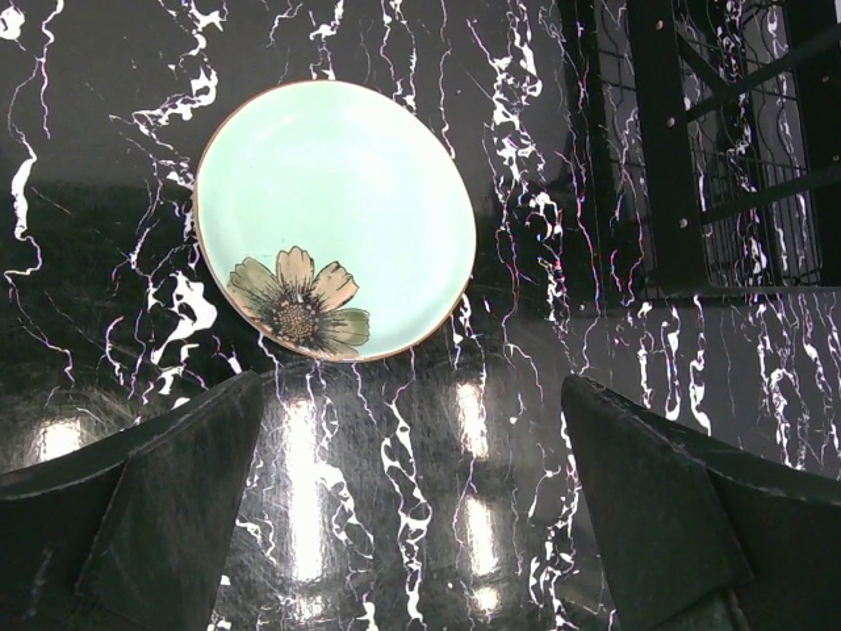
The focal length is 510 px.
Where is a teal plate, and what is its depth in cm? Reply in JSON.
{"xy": [334, 210], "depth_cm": 36.4}
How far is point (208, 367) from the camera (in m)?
0.323
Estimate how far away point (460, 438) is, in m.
0.395
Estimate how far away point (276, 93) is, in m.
0.339
